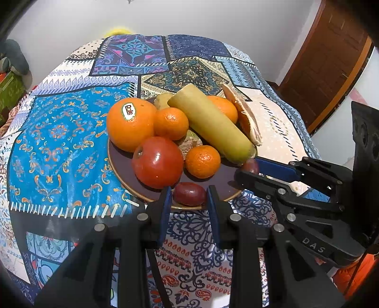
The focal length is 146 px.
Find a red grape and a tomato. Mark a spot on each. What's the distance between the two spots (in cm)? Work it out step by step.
Red grape: pixel (189, 193), depth ≈ 11.6 cm
Tomato: pixel (157, 162), depth ≈ 11.6 cm
Offset in the image plane ≈ 3.6 cm
Depth offset = 11.6 - 11.6 = 0.0 cm
Total distance = √(offset in the image plane² + depth offset²) = √(3.6² + 0.0²) = 3.6 cm
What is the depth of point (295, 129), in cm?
27.7
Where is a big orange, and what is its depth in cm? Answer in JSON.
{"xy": [130, 123], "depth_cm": 12.8}
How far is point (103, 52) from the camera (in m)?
0.267
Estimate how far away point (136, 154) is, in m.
0.123
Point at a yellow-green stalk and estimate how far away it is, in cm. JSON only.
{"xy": [210, 125], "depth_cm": 14.5}
